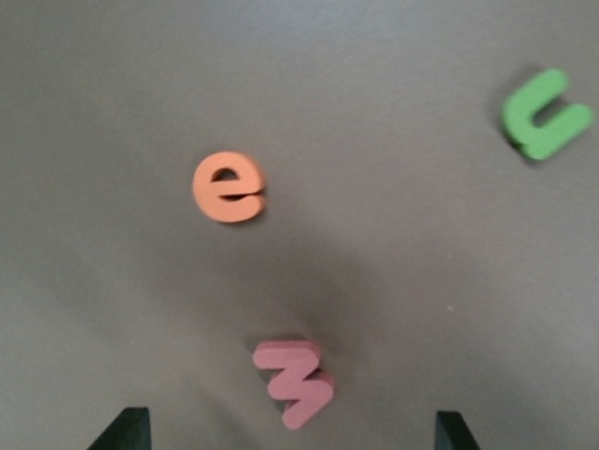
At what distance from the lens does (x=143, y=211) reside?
19.1 cm

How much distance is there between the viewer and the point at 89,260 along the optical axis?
0.198 metres

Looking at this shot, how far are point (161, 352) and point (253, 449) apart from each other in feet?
0.183

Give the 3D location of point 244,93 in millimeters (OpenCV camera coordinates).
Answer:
(-20, -48, 179)

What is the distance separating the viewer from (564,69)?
6.38 inches

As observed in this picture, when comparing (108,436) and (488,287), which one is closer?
(108,436)

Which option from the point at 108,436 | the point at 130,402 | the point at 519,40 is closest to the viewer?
the point at 108,436

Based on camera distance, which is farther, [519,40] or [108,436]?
[519,40]

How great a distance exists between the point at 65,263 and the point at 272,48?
0.386ft

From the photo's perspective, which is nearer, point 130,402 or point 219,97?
point 219,97

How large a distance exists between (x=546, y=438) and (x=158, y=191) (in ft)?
0.588

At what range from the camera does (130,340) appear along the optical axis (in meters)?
0.200

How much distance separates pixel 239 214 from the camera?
0.178 m

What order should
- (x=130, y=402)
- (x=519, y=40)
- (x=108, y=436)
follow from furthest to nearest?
(x=130, y=402)
(x=519, y=40)
(x=108, y=436)

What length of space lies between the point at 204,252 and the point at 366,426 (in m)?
0.095

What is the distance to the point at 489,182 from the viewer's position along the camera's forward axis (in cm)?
17.1

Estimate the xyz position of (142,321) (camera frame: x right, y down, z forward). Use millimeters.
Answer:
(-63, 39, 198)

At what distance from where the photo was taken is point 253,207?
0.177 meters

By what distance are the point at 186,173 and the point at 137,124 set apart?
0.026 m

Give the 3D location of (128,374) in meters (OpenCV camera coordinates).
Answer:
(-0.071, 0.062, 0.202)

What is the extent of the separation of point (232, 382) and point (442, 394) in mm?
84

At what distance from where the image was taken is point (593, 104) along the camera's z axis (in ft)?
0.532

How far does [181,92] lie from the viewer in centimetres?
18.3
